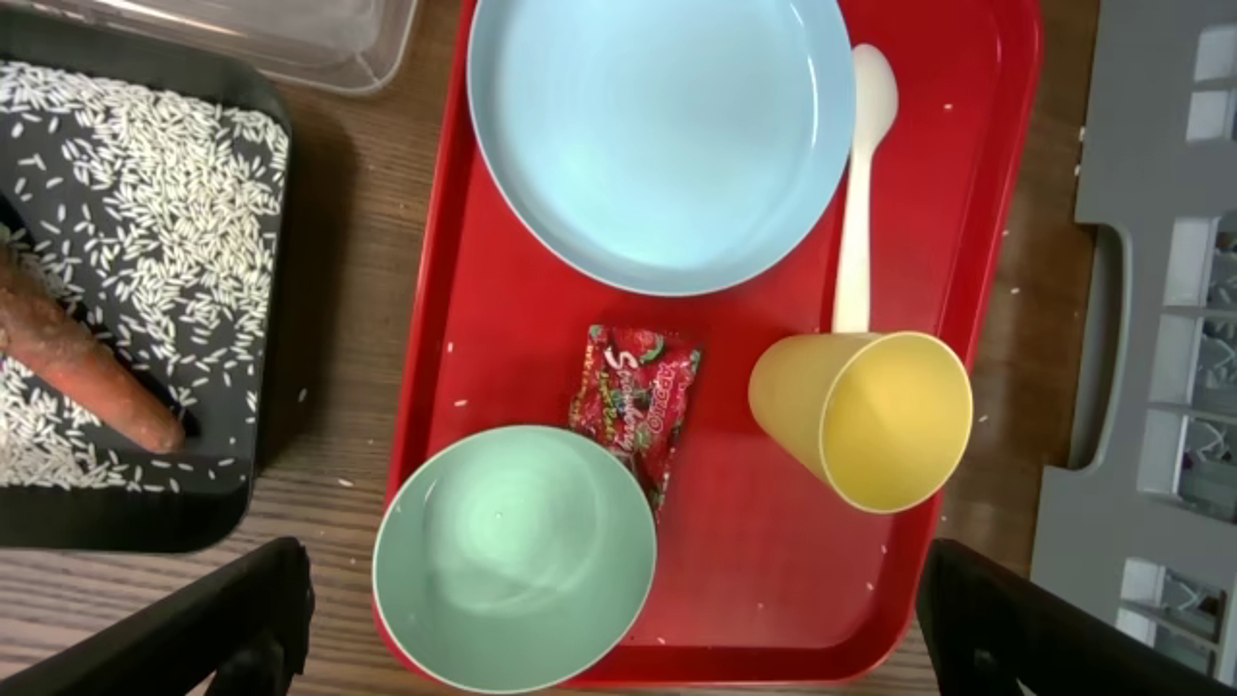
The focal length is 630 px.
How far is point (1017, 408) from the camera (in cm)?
38.5
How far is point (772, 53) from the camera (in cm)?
30.9
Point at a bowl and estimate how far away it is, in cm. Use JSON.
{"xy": [517, 540], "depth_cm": 30.8}
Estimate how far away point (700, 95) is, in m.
0.30
